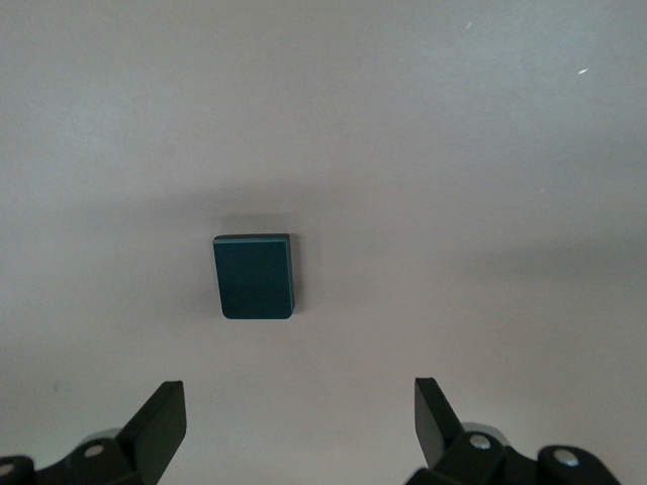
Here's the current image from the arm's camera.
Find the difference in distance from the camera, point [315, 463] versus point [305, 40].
Point [315, 463] is farther by 12.4cm.

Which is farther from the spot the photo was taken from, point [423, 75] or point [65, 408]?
point [65, 408]

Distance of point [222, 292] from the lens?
Looks like 37.9cm.

